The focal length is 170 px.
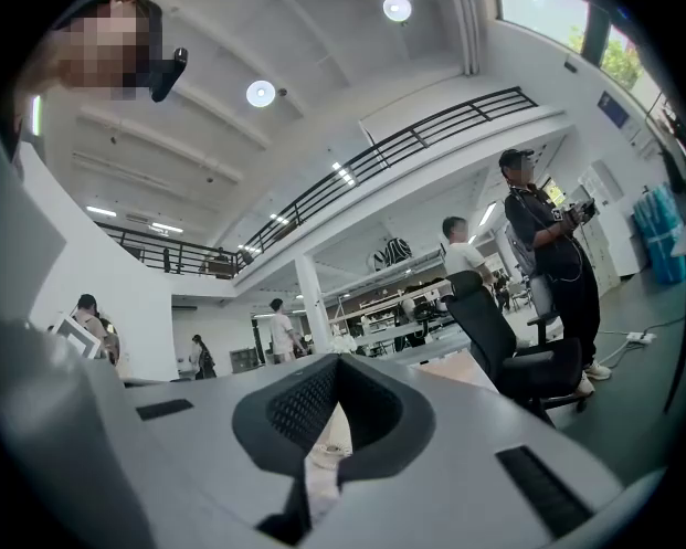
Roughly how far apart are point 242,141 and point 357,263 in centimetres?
489.5

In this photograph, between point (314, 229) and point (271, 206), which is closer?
point (314, 229)

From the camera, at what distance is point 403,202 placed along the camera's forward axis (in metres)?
2.06

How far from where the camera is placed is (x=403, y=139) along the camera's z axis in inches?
84.76

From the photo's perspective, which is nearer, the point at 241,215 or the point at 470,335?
the point at 470,335

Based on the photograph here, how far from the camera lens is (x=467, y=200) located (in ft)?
8.79

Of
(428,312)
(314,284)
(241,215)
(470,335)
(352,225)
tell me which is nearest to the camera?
(470,335)

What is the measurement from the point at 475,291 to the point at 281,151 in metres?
5.20

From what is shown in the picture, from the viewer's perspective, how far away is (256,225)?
648.0cm

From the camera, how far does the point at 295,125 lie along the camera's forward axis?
3599mm

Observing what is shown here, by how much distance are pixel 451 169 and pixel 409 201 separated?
0.68 meters

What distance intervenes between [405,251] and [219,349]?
509.2 centimetres

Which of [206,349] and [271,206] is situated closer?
[206,349]

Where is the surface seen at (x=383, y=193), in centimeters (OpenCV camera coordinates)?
(55.1, -108.5, 207.6)

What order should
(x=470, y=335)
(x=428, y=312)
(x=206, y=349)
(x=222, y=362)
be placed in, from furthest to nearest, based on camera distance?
(x=222, y=362) > (x=206, y=349) > (x=428, y=312) > (x=470, y=335)

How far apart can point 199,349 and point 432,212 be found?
5768mm

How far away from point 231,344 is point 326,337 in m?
3.56

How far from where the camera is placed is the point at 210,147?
3.29m

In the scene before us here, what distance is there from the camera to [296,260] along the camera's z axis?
9.092ft

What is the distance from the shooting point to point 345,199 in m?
2.28

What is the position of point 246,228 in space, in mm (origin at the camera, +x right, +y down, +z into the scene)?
(-4112, -1980, 6405)

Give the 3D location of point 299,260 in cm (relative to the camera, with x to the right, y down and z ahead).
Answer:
(-72.2, -24.0, 273.1)

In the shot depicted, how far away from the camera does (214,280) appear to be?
3.43 metres
